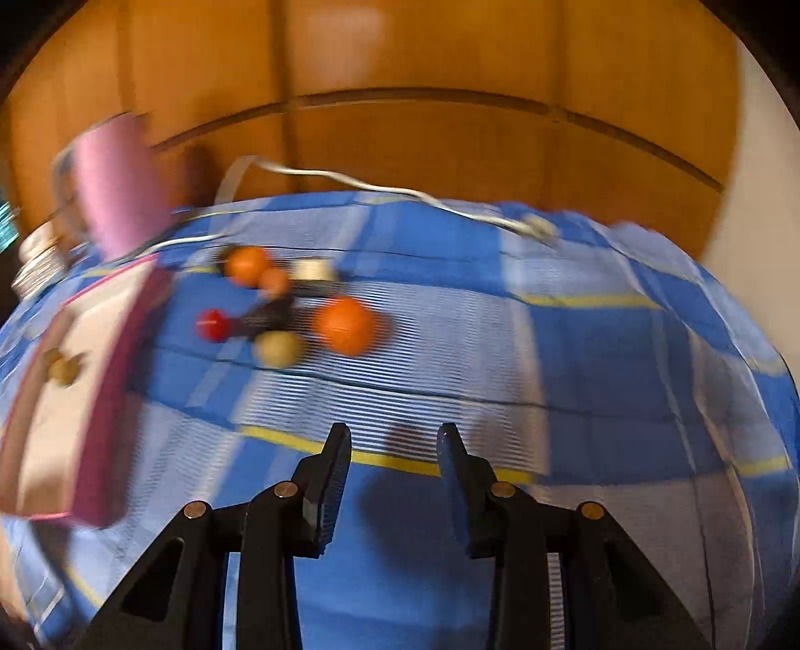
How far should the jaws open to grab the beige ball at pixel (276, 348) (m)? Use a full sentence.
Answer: The true width of the beige ball at pixel (276, 348) is 0.023 meters.
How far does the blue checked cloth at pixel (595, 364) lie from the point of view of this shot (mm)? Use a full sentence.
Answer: From the lens, the blue checked cloth at pixel (595, 364) is about 193 millimeters away.
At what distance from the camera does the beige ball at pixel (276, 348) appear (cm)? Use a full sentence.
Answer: The estimated depth of the beige ball at pixel (276, 348) from the camera is 18.3 centimeters.
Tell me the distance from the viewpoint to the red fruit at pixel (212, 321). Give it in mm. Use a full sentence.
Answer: In camera coordinates, the red fruit at pixel (212, 321) has a depth of 201 millimeters.
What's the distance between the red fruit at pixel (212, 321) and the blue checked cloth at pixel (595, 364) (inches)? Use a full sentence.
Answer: distance from the red fruit at pixel (212, 321) to the blue checked cloth at pixel (595, 364) is roughly 11.3 inches
